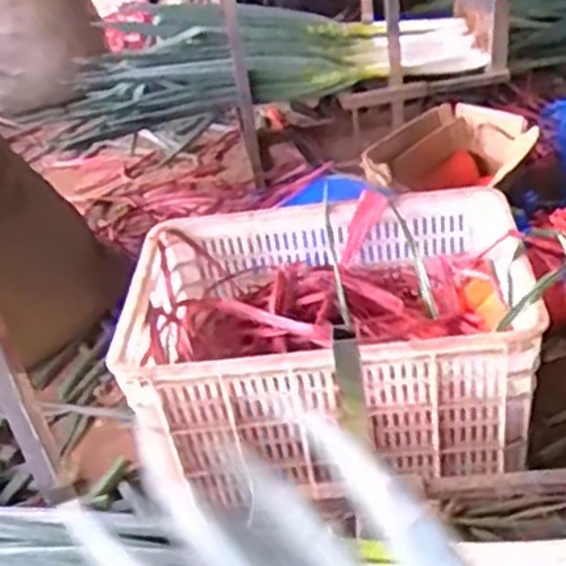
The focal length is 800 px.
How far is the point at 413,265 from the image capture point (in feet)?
3.90

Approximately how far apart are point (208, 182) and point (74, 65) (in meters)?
0.35

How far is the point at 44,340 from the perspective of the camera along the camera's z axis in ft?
4.27

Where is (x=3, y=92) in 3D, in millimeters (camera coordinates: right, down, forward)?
(-749, -507, 2260)

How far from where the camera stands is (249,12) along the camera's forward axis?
68.14 inches

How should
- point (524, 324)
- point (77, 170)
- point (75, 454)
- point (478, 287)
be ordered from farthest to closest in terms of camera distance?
point (77, 170), point (75, 454), point (478, 287), point (524, 324)

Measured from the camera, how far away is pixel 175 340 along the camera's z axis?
1.12m

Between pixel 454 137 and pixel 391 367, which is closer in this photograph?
pixel 391 367

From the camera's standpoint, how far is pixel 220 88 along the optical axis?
5.359 feet

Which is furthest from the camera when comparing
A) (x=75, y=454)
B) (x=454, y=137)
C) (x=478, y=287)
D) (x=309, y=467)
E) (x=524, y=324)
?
(x=454, y=137)

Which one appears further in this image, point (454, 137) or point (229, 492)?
point (454, 137)

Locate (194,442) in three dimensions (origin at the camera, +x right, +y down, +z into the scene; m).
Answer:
(-0.109, 0.197, 0.985)

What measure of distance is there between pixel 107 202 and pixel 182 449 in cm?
92.1

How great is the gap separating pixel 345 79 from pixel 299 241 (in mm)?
666

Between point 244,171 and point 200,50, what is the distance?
296 millimetres

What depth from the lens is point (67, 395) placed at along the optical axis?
1344mm

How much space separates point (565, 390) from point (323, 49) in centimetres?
91.1

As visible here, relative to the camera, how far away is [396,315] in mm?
1130

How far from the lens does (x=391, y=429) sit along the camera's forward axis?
97.8cm

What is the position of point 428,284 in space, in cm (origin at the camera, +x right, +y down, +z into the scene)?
(21.0, 0.3, 115.1)

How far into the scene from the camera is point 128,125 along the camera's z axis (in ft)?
5.42

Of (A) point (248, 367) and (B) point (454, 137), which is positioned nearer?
(A) point (248, 367)

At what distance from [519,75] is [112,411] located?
4.546 feet
